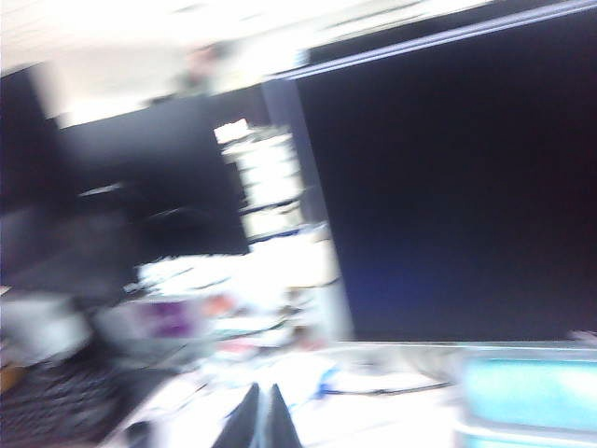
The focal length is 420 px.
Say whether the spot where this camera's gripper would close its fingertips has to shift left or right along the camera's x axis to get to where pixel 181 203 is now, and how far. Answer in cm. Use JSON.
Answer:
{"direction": "left", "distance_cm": 22.6}

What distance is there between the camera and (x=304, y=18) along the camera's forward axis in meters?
2.468

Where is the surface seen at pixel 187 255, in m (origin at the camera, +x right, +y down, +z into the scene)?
(-0.235, 0.066, 0.855)

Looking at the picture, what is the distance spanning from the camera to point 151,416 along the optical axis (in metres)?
0.745

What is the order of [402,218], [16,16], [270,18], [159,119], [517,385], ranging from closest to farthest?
1. [402,218]
2. [517,385]
3. [159,119]
4. [16,16]
5. [270,18]

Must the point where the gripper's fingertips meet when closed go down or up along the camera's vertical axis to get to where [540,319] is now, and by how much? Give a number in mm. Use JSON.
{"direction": "down", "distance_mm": 62}

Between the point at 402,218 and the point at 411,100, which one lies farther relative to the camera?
the point at 402,218

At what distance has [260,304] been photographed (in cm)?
88.5

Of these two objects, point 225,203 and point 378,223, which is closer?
point 378,223

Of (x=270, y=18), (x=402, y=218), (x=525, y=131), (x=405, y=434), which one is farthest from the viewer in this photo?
(x=270, y=18)

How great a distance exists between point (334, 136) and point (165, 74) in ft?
7.851

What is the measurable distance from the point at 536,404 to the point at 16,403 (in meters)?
0.853

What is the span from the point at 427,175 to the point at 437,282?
0.392ft

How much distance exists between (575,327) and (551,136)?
0.197 meters

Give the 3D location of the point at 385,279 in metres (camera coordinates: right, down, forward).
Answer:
(0.091, 0.063, 0.470)

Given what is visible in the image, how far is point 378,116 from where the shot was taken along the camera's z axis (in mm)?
402

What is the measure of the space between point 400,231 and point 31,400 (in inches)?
29.81

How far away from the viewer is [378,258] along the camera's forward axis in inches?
18.19

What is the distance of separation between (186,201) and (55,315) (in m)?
0.434

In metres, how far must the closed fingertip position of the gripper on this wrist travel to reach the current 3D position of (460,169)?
0.351

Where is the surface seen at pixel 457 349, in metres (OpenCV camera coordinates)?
(0.231, 0.191, 0.641)

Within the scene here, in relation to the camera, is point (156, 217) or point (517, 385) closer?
point (517, 385)

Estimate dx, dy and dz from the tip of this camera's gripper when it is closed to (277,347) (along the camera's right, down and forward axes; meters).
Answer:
(-0.043, 0.207, 0.734)

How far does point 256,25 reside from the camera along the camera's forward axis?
2.566 metres

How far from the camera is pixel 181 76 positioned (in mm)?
2581

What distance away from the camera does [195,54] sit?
2613mm

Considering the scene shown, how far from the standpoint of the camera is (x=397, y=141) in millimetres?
406
